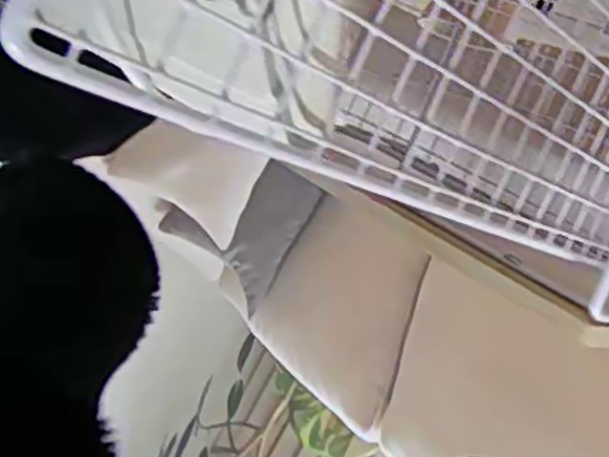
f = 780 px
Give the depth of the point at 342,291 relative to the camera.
65 cm

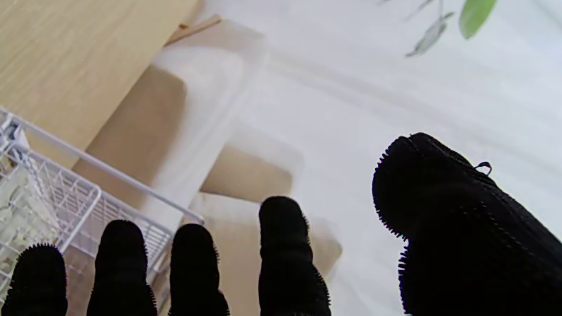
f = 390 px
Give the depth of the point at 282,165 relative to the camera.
64 cm

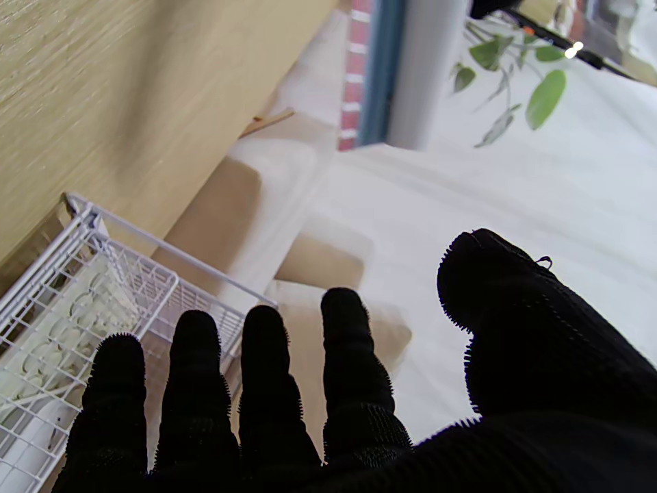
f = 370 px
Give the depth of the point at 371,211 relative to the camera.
67 cm

